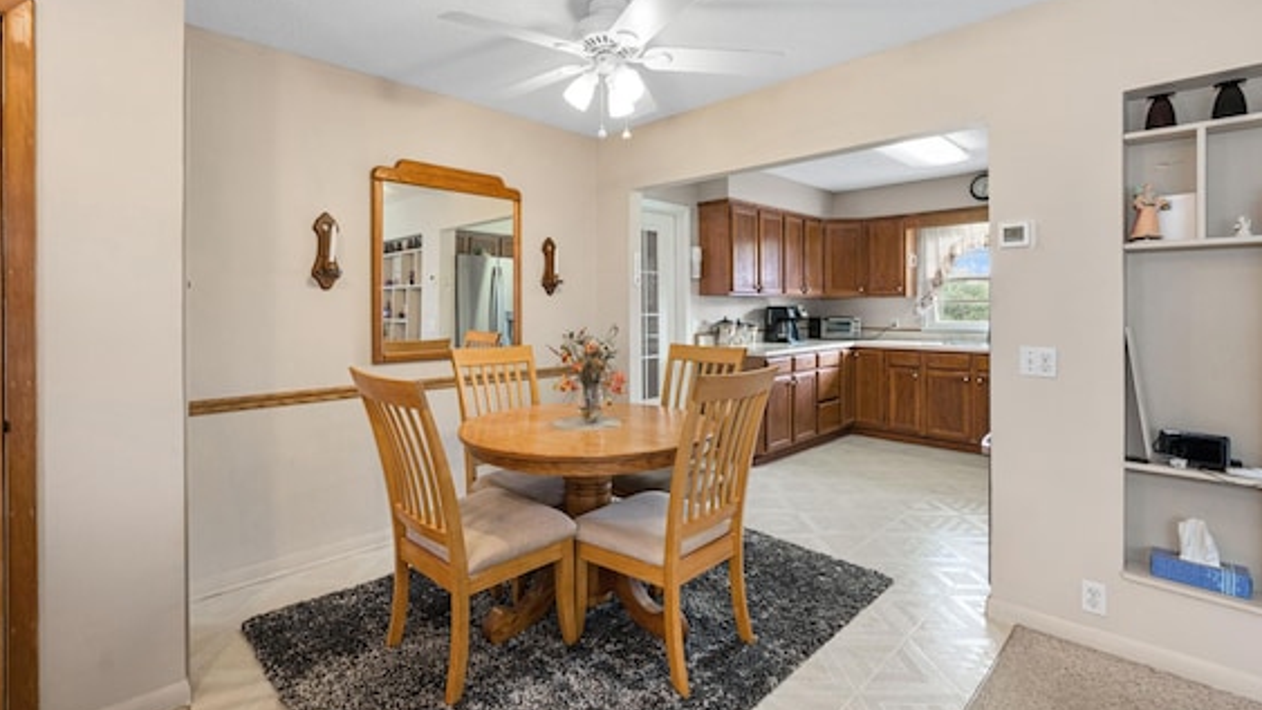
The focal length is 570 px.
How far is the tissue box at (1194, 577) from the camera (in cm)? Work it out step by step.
Opposite edges: (1149, 562), (1253, 585)
Real size: about 37.3 cm
Size in pixels = sqrt((1253 - 1149)^2 + (585 - 562)^2) = 107 px
Distance = focal length * real size / size in pixels = 570 * 37.3 / 107 = 198.7 cm
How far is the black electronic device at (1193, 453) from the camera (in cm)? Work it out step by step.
Opposite edges: (1154, 445), (1231, 454)
Real size: about 27.6 cm
Size in pixels = sqrt((1231 - 1154)^2 + (454 - 445)^2) = 78 px
Distance = focal length * real size / size in pixels = 570 * 27.6 / 78 = 201.7 cm
